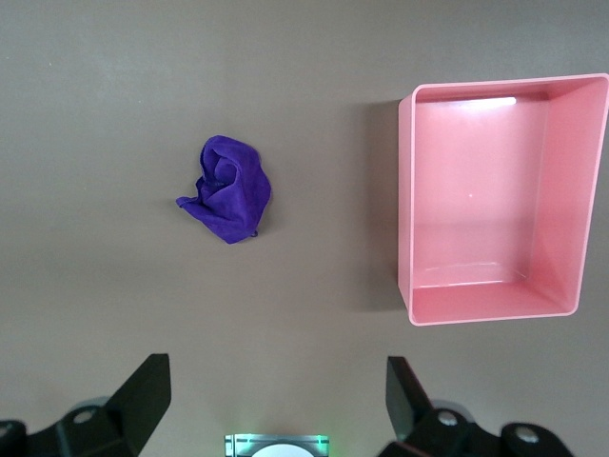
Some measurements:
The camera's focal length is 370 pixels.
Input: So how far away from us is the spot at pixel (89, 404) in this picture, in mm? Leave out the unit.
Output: 661
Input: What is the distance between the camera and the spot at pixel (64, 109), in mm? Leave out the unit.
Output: 526
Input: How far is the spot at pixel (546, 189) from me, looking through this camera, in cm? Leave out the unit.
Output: 55.3
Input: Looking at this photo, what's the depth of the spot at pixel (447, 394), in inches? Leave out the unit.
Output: 26.1
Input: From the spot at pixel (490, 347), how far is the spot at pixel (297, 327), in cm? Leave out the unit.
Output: 34.0
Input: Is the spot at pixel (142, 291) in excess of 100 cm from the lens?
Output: Nope
